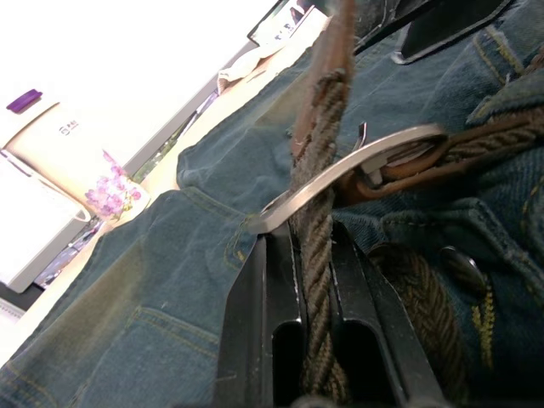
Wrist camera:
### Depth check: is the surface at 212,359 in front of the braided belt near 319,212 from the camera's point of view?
No.

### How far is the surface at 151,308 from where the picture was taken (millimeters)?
Estimated at 228 mm.

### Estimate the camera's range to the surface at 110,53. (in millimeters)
Depth: 755 mm.

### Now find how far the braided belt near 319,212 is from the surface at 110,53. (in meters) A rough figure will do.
About 0.86 m, straight-line.

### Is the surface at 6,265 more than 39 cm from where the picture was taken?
Yes.

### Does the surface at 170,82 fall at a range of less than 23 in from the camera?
No.

